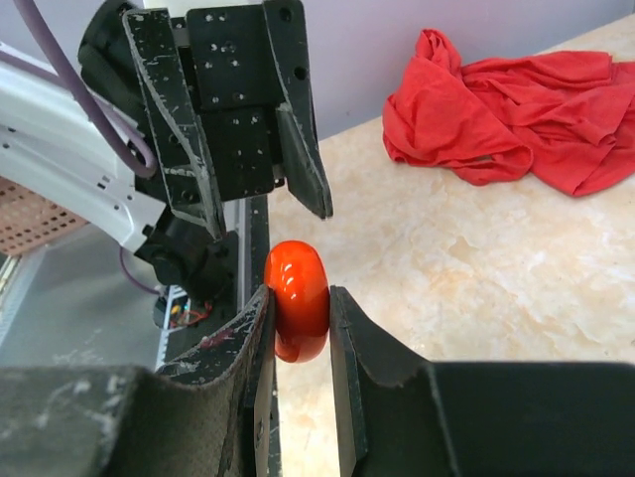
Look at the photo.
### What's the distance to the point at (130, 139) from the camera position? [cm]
I'd say 30.8 centimetres.

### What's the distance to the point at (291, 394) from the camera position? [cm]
I'd say 41.9 centimetres.

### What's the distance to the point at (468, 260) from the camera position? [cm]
I'd say 43.9 centimetres.

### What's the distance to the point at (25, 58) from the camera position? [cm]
I'd say 30.7 centimetres.

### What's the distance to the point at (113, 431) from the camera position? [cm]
I'd say 3.1 centimetres.

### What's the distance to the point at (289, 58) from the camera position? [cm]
I'd say 19.4 centimetres.

